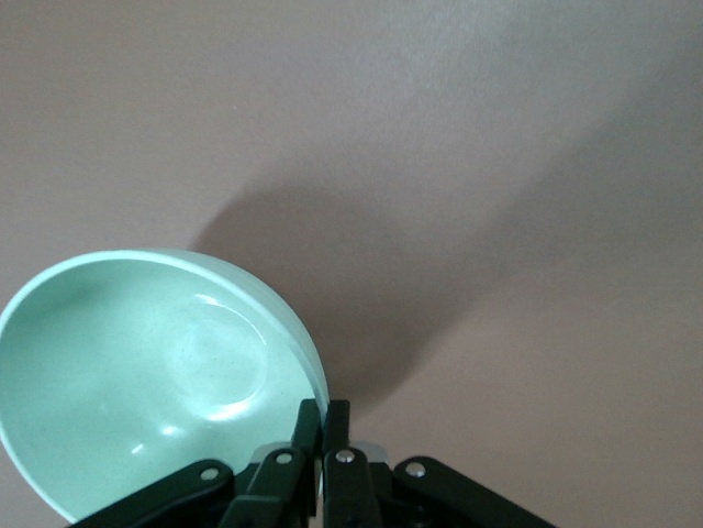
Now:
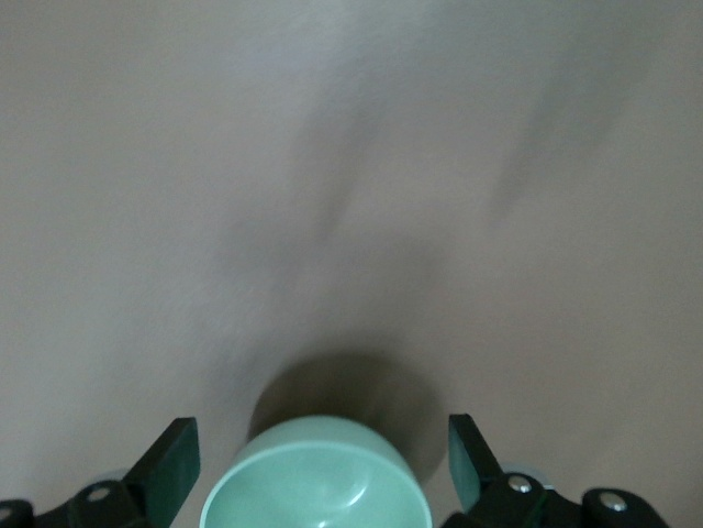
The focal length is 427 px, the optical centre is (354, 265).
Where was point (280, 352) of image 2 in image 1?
[239, 188]
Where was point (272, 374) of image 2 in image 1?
[219, 212]
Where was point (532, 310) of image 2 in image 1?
[540, 261]
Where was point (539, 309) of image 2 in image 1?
[549, 264]
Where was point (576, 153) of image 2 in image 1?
[654, 93]
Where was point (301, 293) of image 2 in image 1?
[293, 126]
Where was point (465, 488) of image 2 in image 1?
on the gripper
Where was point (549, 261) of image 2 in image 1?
[580, 209]
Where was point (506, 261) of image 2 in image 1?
[534, 187]
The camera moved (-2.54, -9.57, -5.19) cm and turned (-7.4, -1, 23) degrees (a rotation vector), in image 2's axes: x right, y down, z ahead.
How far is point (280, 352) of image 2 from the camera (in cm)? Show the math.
Same point in image 1: (239, 188)
Lens distortion: small
With the camera's turn undone = (239, 188) rotated by (7.4, 1, -23) degrees = (212, 183)
Disparity in y = 183 − 352 = -169 px
Pixels from centre = 183 − 265 = -82 px
Depth = (focal length × move down − pixels from centre × move ahead) / disparity = (427 × (-9.57) − (-82) × (-5.19)) / (-169) = (-4086.39 − 425.58) / (-169) = -4511.97 / (-169) = 26.7 cm
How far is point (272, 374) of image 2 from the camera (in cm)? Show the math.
Same point in image 1: (219, 212)
Lens distortion: small
With the camera's turn undone = (219, 212) rotated by (7.4, 1, -23) degrees = (204, 214)
Disparity in y = 214 − 374 = -160 px
Pixels from centre = 214 − 265 = -51 px
Depth = (focal length × move down − pixels from centre × move ahead) / disparity = (427 × (-9.57) − (-51) × (-5.19)) / (-160) = (-4086.39 − 264.69) / (-160) = -4351.08 / (-160) = 27.2 cm
